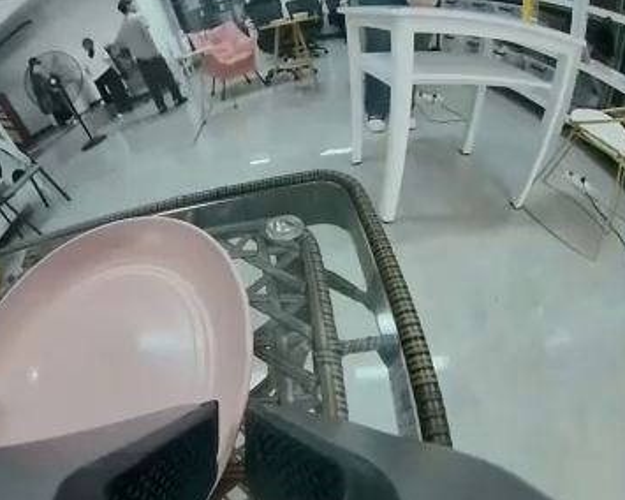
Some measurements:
The surface at (389, 141) lies at roughly 93.1 centimeters from the camera.
Looking through the camera, the surface at (219, 97) is about 295.0 centimeters away.
Looking through the camera, the surface at (375, 402) is about 13.2 centimeters away.
Between the surface at (301, 83) and the surface at (272, 284), the distance is 330.0 centimeters.
The camera sees the surface at (301, 83) at a depth of 286.4 centimeters.
The surface at (391, 176) sits 100.8 centimeters from the camera.
The direct distance between the surface at (391, 176) and the surface at (389, 141) works out to 13.2 centimeters.
